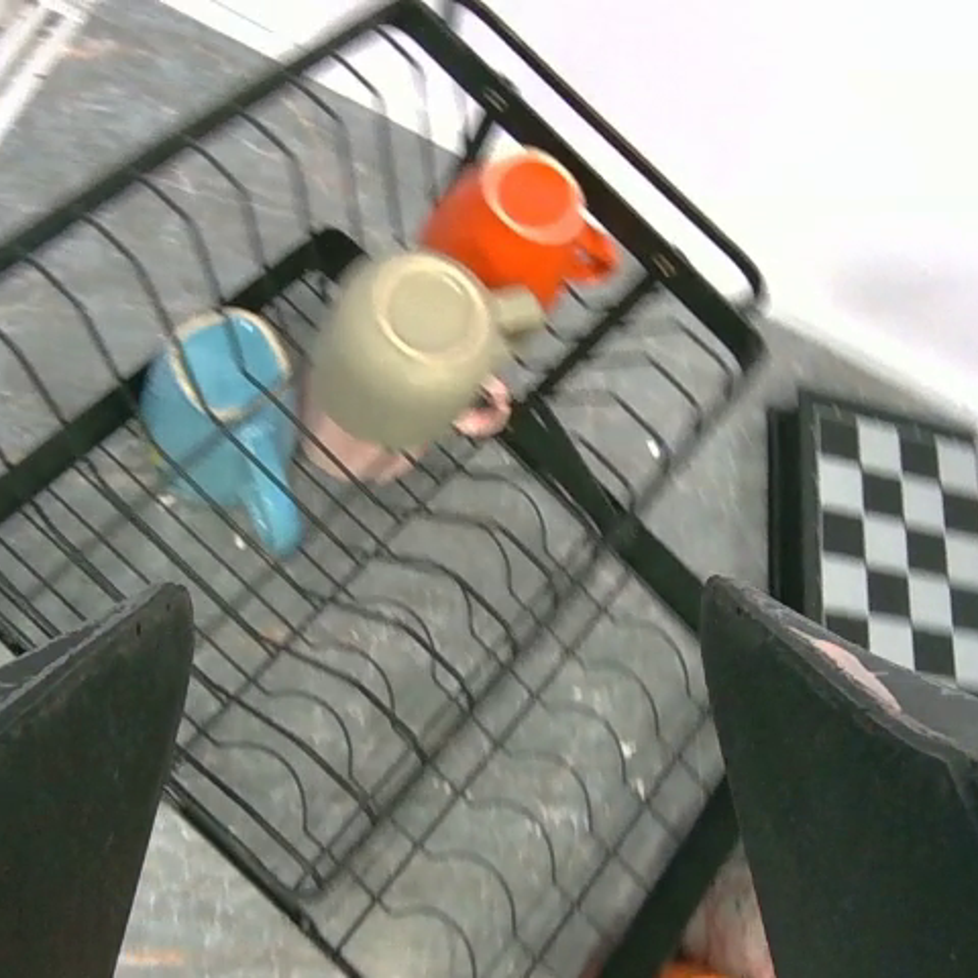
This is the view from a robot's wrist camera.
Query: Suppose a half-photo thumbnail must exclude the blue mug located at <208, 386>. Which half, right or left, should it show?
Result: right
Query: Suppose the picture is spun 180°: on which side of the shiny orange mug located at <508, 225> does the blue mug located at <208, 386> land, right or left?
Result: right
